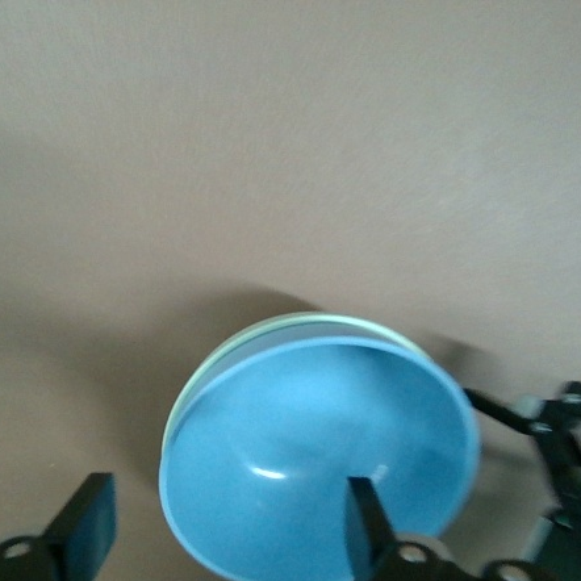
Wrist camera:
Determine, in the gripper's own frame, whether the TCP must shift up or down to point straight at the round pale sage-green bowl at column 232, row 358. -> up
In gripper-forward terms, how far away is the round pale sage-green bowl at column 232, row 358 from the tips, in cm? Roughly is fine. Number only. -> 3
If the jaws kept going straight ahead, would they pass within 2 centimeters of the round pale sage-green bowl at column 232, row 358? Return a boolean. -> False
